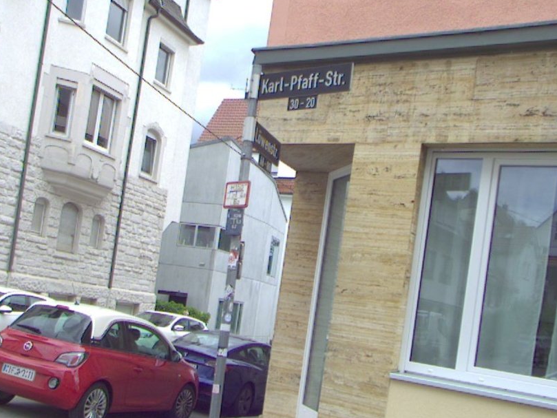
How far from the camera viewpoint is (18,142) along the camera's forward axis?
62.2 ft

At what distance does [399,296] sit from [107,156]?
16.8m

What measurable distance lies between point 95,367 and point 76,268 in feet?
46.0

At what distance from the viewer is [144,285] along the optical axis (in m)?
24.8

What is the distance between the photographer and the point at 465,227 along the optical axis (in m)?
6.21

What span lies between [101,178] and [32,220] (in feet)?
8.68

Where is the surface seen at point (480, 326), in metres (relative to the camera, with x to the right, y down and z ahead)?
(1.72, 0.97, 5.88)

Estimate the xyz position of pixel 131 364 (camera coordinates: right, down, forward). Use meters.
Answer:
(-1.93, 1.96, 8.68)

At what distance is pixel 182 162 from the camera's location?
27.4 meters

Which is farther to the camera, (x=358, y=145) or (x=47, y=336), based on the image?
(x=47, y=336)

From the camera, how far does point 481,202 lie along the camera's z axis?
19.8 ft

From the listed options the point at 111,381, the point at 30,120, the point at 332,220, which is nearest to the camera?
the point at 332,220

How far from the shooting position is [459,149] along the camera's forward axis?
620 centimetres

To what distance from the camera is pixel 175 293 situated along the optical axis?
1238 inches

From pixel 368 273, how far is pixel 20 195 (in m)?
15.2

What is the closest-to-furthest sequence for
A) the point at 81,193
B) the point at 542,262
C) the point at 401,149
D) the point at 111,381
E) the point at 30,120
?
the point at 542,262 < the point at 401,149 < the point at 111,381 < the point at 30,120 < the point at 81,193

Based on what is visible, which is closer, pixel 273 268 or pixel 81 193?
pixel 81 193

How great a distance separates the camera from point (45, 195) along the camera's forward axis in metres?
19.9

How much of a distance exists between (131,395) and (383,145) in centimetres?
474

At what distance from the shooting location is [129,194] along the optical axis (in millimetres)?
23718

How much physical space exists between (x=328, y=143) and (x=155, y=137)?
1938cm

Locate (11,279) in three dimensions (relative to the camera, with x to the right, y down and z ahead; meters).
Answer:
(-7.56, 1.90, 18.71)

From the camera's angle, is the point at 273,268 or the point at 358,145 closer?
the point at 358,145
